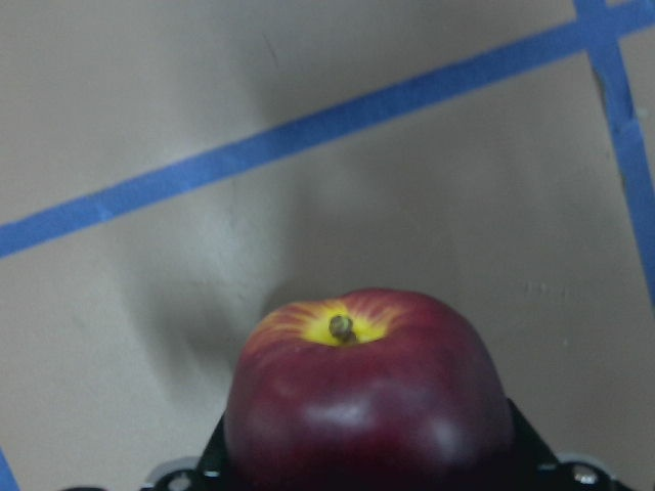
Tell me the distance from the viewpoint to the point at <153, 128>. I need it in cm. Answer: 15.1
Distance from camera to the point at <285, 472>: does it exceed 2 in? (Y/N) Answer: Y
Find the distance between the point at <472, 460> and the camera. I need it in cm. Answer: 11.7
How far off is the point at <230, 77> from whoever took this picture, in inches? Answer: 5.9
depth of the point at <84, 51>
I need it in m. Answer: 0.148
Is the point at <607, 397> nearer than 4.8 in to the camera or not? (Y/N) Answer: N
